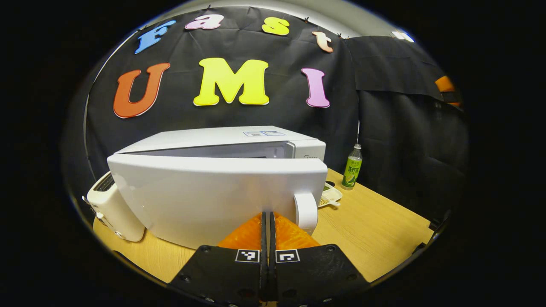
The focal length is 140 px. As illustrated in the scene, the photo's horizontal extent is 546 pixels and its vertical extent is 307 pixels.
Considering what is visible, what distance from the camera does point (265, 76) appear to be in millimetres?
606

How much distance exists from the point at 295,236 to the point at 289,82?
0.784 meters

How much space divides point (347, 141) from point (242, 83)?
2.720ft

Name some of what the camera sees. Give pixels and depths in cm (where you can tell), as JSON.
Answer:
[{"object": "door handle", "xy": [306, 211], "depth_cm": 12.4}, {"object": "toaster", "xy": [113, 209]}, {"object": "microwave door", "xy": [217, 196], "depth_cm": 12.6}, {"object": "tray", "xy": [330, 196], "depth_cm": 45.8}]

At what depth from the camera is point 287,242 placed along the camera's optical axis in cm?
8.1

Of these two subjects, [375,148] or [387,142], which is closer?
[387,142]

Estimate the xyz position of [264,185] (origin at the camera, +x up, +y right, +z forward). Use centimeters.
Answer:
(-3.4, -0.7, 13.0)

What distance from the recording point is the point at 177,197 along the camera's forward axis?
12.0cm

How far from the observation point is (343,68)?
2.439 feet

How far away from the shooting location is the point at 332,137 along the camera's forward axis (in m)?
0.841

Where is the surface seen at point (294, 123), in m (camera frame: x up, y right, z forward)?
(0.196, 0.125, 0.722)

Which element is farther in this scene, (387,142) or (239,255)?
(387,142)

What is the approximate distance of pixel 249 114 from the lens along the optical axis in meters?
0.629

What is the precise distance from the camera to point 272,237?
0.290ft

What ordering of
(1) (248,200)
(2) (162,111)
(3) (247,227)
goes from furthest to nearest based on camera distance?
1. (2) (162,111)
2. (1) (248,200)
3. (3) (247,227)

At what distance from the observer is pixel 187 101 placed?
48.1 cm

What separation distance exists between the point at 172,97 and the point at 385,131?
1.284 m

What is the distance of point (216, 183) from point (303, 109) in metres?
0.719
